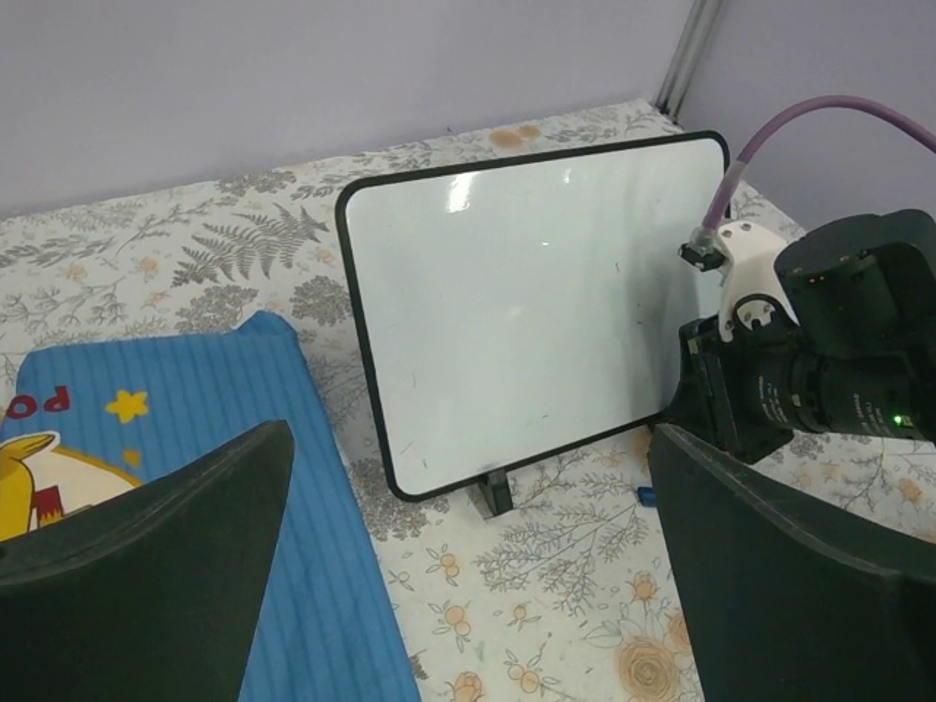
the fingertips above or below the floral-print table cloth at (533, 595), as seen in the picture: above
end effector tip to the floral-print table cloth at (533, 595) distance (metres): 0.31
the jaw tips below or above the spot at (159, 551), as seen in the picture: above
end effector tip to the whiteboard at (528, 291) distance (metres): 0.27
